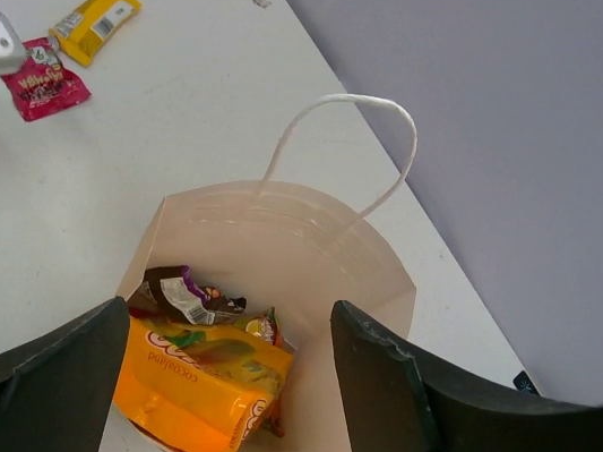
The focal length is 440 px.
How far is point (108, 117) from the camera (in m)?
0.570
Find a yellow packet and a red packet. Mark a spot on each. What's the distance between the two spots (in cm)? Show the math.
Yellow packet: at (91, 25), depth ≈ 58.5 cm
Red packet: at (45, 87), depth ≈ 54.5 cm
Difference across the image ≈ 10.7 cm
Depth difference = 58.5 − 54.5 = 4.0 cm
Total distance = √(difference across the image² + depth difference²) = √(10.7² + 4.0²) = 11.4 cm
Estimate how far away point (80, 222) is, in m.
0.514
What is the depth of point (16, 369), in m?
0.084
